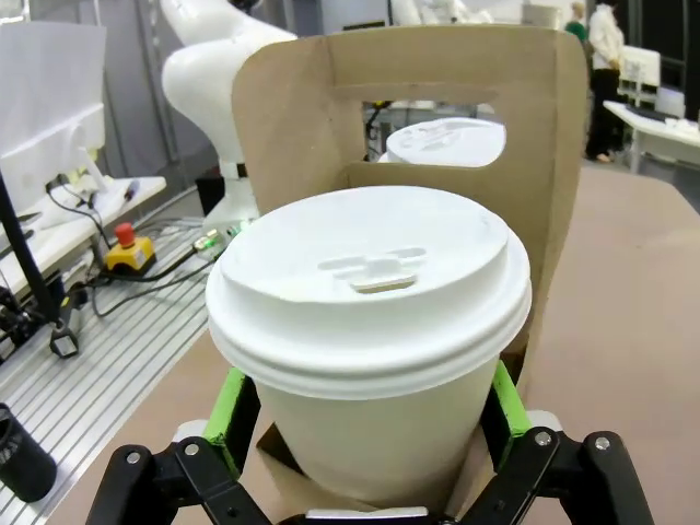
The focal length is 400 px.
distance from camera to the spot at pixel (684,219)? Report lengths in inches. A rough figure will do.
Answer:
18 inches or so.
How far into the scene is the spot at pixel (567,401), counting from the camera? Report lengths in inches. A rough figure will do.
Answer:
Its depth is about 10 inches.
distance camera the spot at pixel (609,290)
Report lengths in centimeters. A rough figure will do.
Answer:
Approximately 34 centimeters.
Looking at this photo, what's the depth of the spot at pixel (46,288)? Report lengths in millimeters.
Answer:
The spot at pixel (46,288) sits about 420 millimeters away.
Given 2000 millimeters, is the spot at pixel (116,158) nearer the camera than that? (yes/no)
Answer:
No
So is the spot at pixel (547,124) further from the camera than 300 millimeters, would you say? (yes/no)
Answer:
No
